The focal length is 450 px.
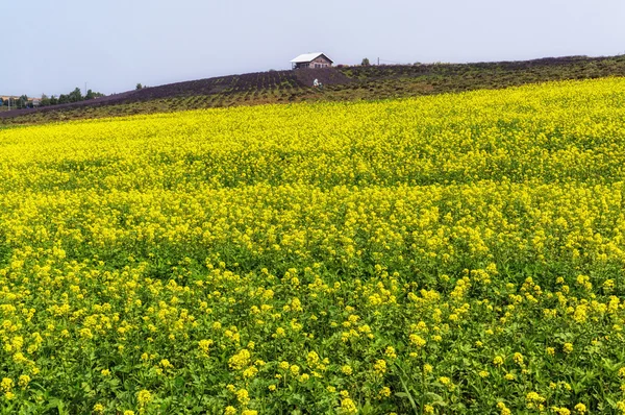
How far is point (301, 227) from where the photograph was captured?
9.59 meters

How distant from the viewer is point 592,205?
9789mm

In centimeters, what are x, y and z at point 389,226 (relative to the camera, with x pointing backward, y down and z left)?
(-931, 40, -160)

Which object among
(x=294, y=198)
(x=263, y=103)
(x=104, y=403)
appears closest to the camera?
(x=104, y=403)

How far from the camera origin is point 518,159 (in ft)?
49.4

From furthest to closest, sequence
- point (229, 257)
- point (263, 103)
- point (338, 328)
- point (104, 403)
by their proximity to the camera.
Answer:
point (263, 103) > point (229, 257) > point (338, 328) > point (104, 403)

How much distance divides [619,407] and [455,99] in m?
28.8

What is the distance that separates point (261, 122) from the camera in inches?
1094

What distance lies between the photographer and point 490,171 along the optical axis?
14359 millimetres

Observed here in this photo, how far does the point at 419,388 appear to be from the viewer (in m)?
4.62

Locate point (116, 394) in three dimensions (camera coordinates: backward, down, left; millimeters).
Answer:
(-4781, 2005, 2105)

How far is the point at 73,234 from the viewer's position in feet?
32.1

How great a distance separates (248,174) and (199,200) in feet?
13.8

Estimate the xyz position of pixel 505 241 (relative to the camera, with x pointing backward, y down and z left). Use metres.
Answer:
(-8.15, 0.62, -3.53)

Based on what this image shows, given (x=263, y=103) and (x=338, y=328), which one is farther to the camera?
(x=263, y=103)

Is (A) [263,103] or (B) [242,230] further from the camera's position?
(A) [263,103]

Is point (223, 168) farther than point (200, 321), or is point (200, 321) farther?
point (223, 168)

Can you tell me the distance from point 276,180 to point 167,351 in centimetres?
1035

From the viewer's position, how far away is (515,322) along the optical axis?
5734 mm

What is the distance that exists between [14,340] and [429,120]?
67.8ft

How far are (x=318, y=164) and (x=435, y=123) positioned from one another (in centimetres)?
821

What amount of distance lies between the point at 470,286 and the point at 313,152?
12064 mm

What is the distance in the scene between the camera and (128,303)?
646 centimetres
